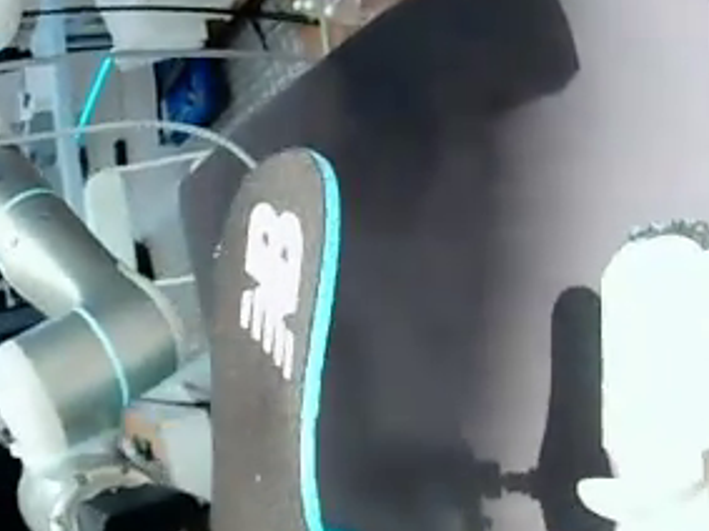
Q1. Is the point at 264,324 more in the foreground than the point at 216,231?
A1. yes

Q2. How far from the camera would you say the point at 271,316 is? Reply in plain English.
A2. Maybe 6.9 in.

Q3. What's the distance to the insole at 271,437 from the camera position? Reply in plain English.
A3. Estimated at 6.6 in.

Q4. Does the point at 136,179 appear deeper in the image than the point at 662,331?
A4. yes

Q5. Give the depth of the point at 419,93 relative to the camera. Reply in plain English.
A5. I'd say 20.7 in.

Q6. What distance is there between the point at 504,18 and the insole at 271,437? Reply in plain English.
A6. About 16.6 in.

Q7. does the point at 504,18 sit further than 10 in away from the lens
A7. yes

